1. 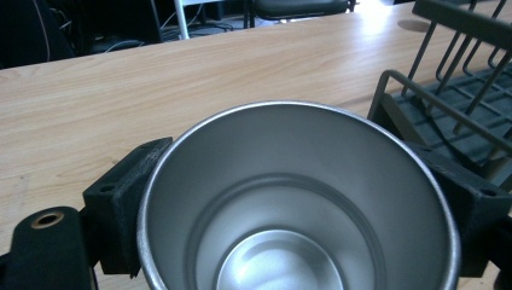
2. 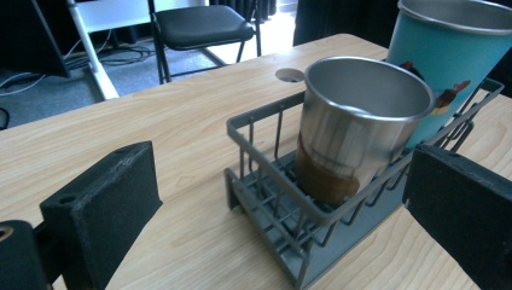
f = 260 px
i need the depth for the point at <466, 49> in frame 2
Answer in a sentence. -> That's 171 mm.
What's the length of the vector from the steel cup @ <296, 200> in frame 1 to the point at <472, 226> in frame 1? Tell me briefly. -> Straight line: 51 mm.
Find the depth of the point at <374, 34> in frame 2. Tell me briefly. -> About 1419 mm.
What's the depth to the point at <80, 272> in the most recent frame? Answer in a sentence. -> It's 60 mm away.
